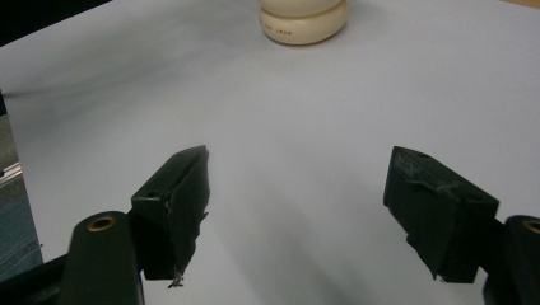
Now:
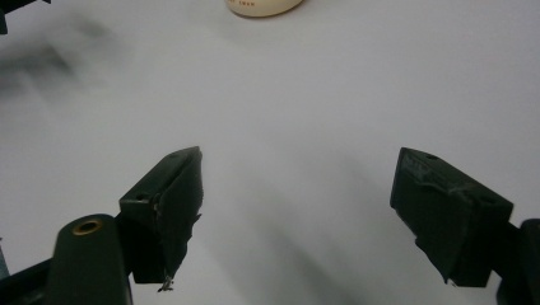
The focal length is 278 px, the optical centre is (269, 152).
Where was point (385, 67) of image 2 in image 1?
[417, 107]
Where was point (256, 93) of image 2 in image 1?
[287, 122]
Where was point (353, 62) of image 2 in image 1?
[385, 99]
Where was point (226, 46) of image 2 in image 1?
[260, 71]
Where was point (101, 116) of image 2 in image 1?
[137, 130]
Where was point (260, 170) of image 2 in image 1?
[287, 202]
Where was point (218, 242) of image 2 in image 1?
[243, 270]
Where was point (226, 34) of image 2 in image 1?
[260, 59]
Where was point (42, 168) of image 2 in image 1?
[81, 176]
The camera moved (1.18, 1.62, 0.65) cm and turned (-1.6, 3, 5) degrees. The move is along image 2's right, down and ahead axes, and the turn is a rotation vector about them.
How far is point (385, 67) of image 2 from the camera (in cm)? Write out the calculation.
Same point in image 1: (417, 107)
Lens distortion: small
Without the rotation = (417, 107) rotated by (1.6, -3, -5) degrees = (395, 88)
Parallax in y = 88 - 67 = 21 px
Pixels from centre = 88 - 152 = -64 px
Depth = (focal length * move down - pixels from centre * move ahead) / parallax = (278 * 1.62 - (-64) * 0.65) / 21 = (450.36 - (-41.6)) / 21 = 491.96 / 21 = 23.4 cm
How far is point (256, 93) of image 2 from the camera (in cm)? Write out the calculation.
Same point in image 1: (287, 122)
Lens distortion: small
Without the rotation = (287, 122) rotated by (1.6, -3, -5) degrees = (269, 113)
Parallax in y = 113 - 93 = 20 px
Pixels from centre = 113 - 152 = -39 px
Depth = (focal length * move down - pixels from centre * move ahead) / parallax = (278 * 1.62 - (-39) * 0.65) / 20 = (450.36 - (-25.35)) / 20 = 475.71 / 20 = 23.8 cm
